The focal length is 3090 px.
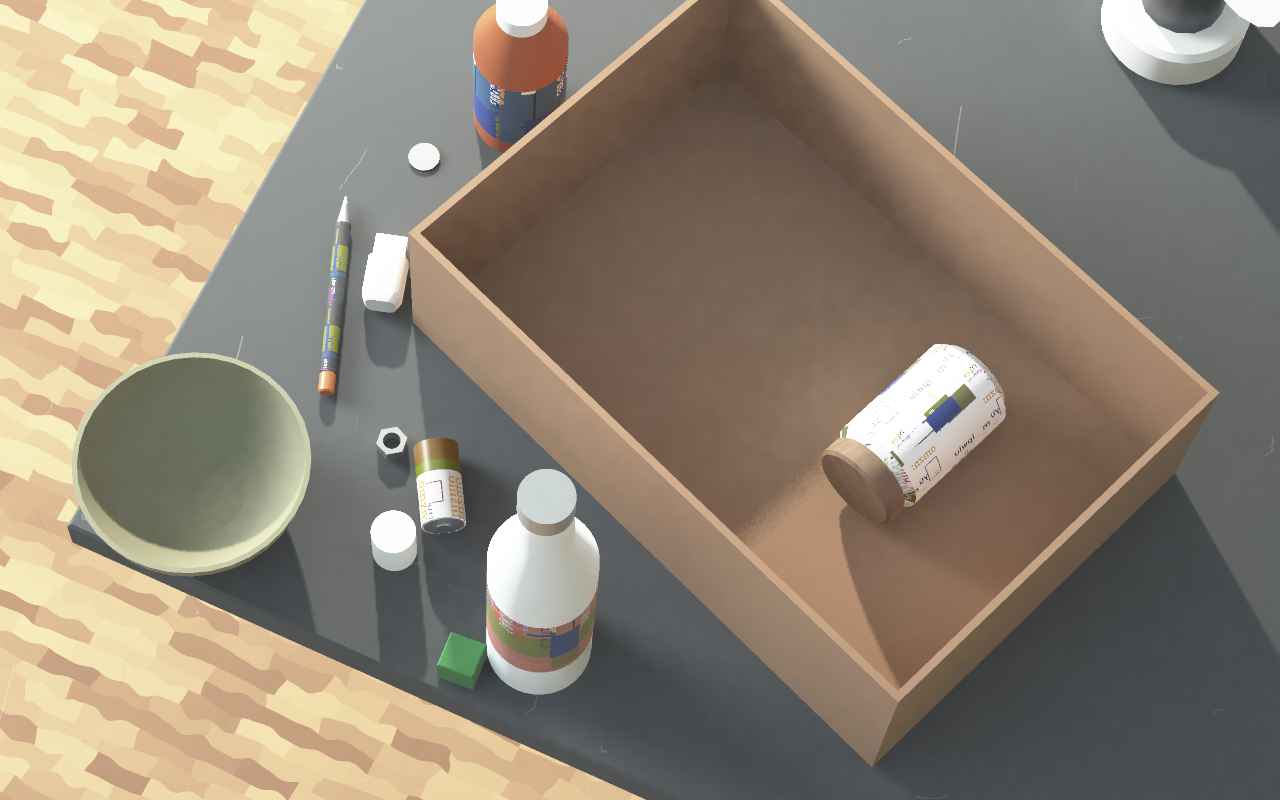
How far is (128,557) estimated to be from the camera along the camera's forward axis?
5.634 ft

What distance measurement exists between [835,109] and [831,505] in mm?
236

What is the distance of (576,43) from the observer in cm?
192.0

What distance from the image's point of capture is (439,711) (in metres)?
2.666

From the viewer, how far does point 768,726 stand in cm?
175.1

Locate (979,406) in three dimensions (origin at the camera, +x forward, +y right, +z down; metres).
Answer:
(1.774, 0.195, 0.004)

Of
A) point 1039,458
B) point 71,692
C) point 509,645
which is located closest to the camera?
point 509,645

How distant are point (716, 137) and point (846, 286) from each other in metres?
0.126

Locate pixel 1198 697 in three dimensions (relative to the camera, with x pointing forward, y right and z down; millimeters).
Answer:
(1770, 320, 171)

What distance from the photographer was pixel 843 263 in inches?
73.42

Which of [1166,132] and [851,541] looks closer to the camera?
[851,541]

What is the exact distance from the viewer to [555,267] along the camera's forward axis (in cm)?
185.5

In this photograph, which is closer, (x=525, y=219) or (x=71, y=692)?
(x=525, y=219)

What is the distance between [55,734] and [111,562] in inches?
6.36

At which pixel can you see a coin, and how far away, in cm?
(424, 157), 188.1 cm

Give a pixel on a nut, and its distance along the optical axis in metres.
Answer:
(391, 434), 1.804 metres

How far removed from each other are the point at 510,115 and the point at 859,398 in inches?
10.53

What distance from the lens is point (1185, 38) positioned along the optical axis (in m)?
1.901

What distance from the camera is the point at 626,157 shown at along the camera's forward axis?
6.189ft
